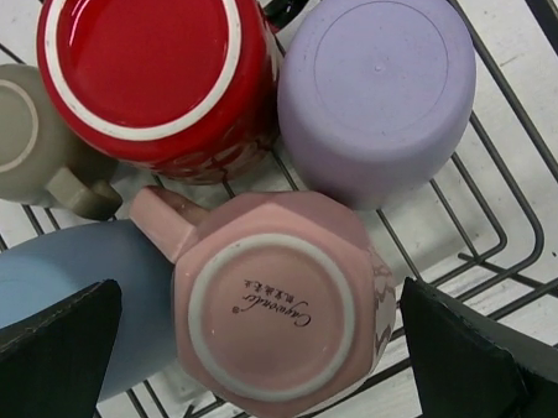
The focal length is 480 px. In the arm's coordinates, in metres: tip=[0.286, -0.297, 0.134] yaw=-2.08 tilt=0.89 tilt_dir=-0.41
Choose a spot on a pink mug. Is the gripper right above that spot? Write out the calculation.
Pink mug: pixel (275, 308)
Where the gripper would land: (255, 317)
Gap right in the image ≈ 0.008 m
Gap up in the image ≈ 0.004 m
Image right, in the arm's axes = (cos(yaw), sin(yaw)) = (cos(-2.08), sin(-2.08)) = (-0.487, -0.873)
Image up, in the arm's axes = (-sin(yaw), cos(yaw)) = (0.873, -0.487)
Move = gap right · image right + gap up · image up = 0.008 · (-0.487, -0.873) + 0.004 · (0.873, -0.487) = (0.000, -0.009) m
New position = tip + move = (0.286, -0.297) + (0.000, -0.009) = (0.286, -0.306) m
Length of the move = √(0.000² + (-0.009)²) = 0.009 m
Lined up (within 0.02 m)? 0.009 < 0.02, so yes
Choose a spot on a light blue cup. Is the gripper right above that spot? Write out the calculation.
Light blue cup: pixel (30, 276)
Where the gripper would land: (255, 317)
Gap right in the image ≈ -0.069 m
Gap up in the image ≈ 0.012 m
Image right, in the arm's axes = (cos(yaw), sin(yaw)) = (cos(-2.08), sin(-2.08)) = (-0.487, -0.873)
Image up, in the arm's axes = (-sin(yaw), cos(yaw)) = (0.873, -0.487)
Move = gap right · image right + gap up · image up = -0.069 · (-0.487, -0.873) + 0.012 · (0.873, -0.487) = (0.044, 0.054) m
New position = tip + move = (0.286, -0.297) + (0.044, 0.054) = (0.330, -0.243) m
Length of the move = √(0.044² + 0.054²) = 0.070 m
Lined up (within 0.02 m)? 0.070 ≥ 0.02, so no
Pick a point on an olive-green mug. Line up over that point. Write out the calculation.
Olive-green mug: pixel (3, 135)
Where the gripper would land: (255, 317)
Gap right in the image ≈ -0.115 m
Gap up in the image ≈ 0.070 m
Image right, in the arm's axes = (cos(yaw), sin(yaw)) = (cos(-2.08), sin(-2.08)) = (-0.487, -0.873)
Image up, in the arm's axes = (-sin(yaw), cos(yaw)) = (0.873, -0.487)
Move = gap right · image right + gap up · image up = -0.115 · (-0.487, -0.873) + 0.070 · (0.873, -0.487) = (0.117, 0.066) m
New position = tip + move = (0.286, -0.297) + (0.117, 0.066) = (0.403, -0.231) m
Length of the move = √(0.117² + 0.066²) = 0.134 m
Lined up before moving (within 0.02 m)? 0.134 ≥ 0.02, so no
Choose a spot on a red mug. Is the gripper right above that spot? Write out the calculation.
Red mug: pixel (145, 42)
Where the gripper would land: (255, 317)
Gap right in the image ≈ -0.040 m
Gap up in the image ≈ 0.092 m
Image right, in the arm's axes = (cos(yaw), sin(yaw)) = (cos(-2.08), sin(-2.08)) = (-0.487, -0.873)
Image up, in the arm's axes = (-sin(yaw), cos(yaw)) = (0.873, -0.487)
Move = gap right · image right + gap up · image up = -0.040 · (-0.487, -0.873) + 0.092 · (0.873, -0.487) = (0.100, -0.010) m
New position = tip + move = (0.286, -0.297) + (0.100, -0.010) = (0.386, -0.307) m
Length of the move = √(0.100² + (-0.010)²) = 0.100 m
Lined up (within 0.02 m)? 0.100 ≥ 0.02, so no
